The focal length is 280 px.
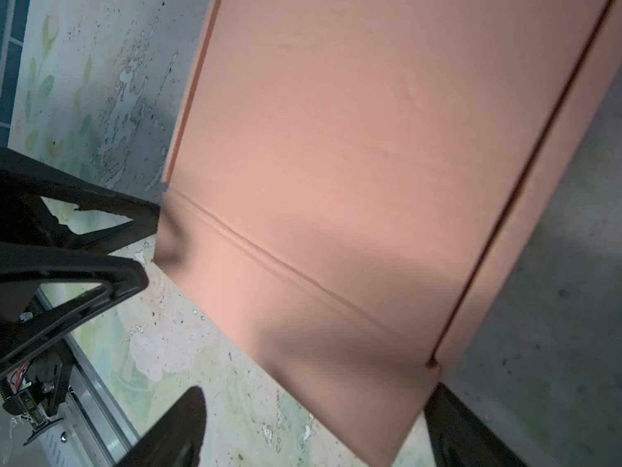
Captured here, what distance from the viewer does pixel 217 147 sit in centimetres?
12.0

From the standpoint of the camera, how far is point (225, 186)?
0.117 meters

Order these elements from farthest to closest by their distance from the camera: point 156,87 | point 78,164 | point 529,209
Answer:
1. point 78,164
2. point 156,87
3. point 529,209

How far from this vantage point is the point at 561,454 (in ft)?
0.308

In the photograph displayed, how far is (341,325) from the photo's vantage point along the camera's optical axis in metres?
0.087

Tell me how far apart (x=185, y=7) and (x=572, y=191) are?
0.870ft

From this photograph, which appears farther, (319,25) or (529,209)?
(319,25)

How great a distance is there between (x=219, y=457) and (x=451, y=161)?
0.206 m

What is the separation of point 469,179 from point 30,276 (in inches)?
6.02

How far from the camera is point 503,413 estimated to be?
0.337 ft

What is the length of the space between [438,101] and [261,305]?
3.34 inches

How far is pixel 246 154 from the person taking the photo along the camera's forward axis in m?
0.111

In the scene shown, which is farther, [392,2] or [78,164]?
[78,164]

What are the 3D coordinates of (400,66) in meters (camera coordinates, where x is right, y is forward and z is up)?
(0.026, 0.083, 0.046)

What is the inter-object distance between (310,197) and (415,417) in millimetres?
68

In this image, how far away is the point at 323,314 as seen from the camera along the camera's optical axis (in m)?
0.091

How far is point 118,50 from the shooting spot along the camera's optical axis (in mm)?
267

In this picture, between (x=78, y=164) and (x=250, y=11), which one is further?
(x=78, y=164)

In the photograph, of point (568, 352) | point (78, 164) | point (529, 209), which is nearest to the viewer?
point (529, 209)

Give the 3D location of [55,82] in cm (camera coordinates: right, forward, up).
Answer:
(-30.9, 34.3, 17.1)

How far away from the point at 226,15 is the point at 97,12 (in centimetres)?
28.2

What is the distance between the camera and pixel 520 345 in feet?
0.333

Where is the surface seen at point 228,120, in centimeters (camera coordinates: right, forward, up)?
(-3.4, 11.7, 4.3)
